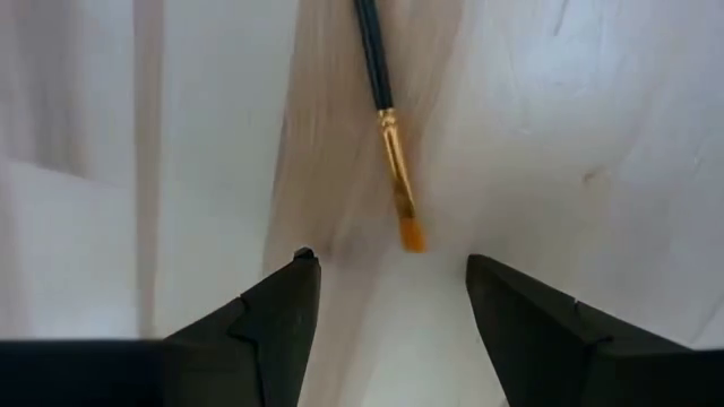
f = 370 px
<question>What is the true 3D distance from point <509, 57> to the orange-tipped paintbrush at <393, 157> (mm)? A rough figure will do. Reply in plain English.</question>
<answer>As the crow flies, point <509, 57> to the orange-tipped paintbrush at <393, 157> is 38 mm.</answer>
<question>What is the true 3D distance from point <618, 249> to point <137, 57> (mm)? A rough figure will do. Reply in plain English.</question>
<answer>As the crow flies, point <618, 249> to point <137, 57> is 145 mm.</answer>
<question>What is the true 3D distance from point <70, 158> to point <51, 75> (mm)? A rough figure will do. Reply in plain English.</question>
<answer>As the crow flies, point <70, 158> to point <51, 75> is 25 mm.</answer>
